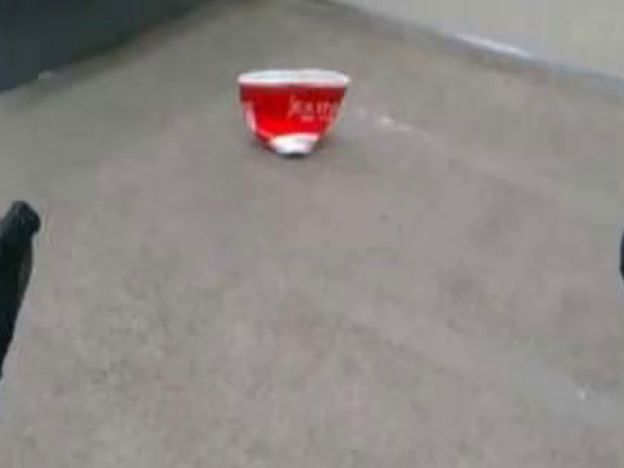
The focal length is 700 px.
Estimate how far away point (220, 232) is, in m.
0.836
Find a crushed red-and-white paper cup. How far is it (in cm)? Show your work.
Location: (292, 106)
Opposite edges: (245, 113), (337, 113)
Size in the image = 337 - 245 = 92 px
True size ≈ 13.1 cm
Distance from the camera = focal length · true size / size in the image = 700 · 13.1 / 92 = 99.7 cm
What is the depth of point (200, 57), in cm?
126.3
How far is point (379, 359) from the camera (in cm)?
67.7
